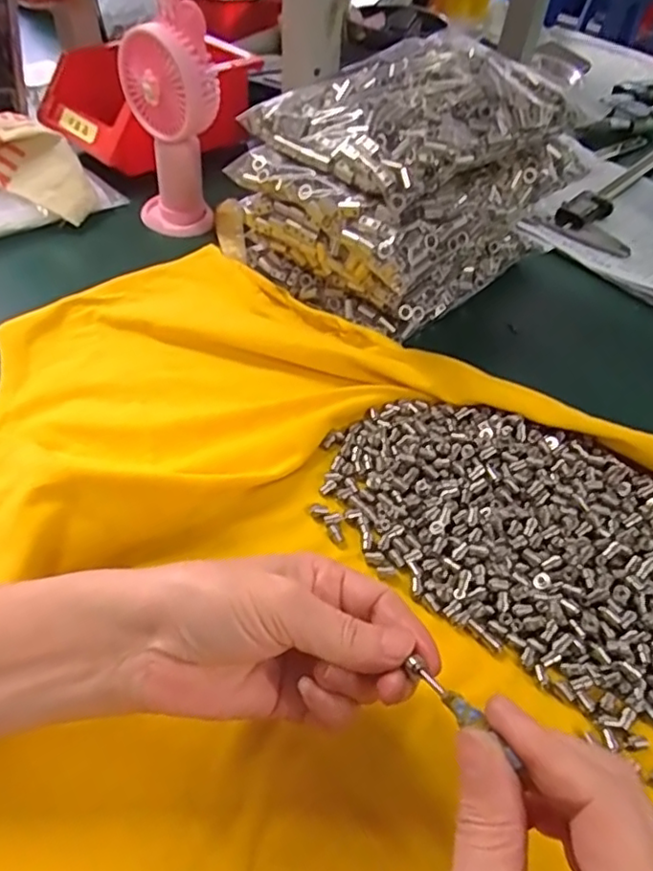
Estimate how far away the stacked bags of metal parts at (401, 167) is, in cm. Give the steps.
Endpoints: (477, 41), (304, 303)
Physical size ≈ 23.2 cm
Apparent size = sqrt((477 - 304)^2 + (303 - 41)^2) = 314 px
Focal length ≈ 620 px
Distance from the camera = focal length * physical size / apparent size = 620 * 23.2 / 314 = 45.8 cm
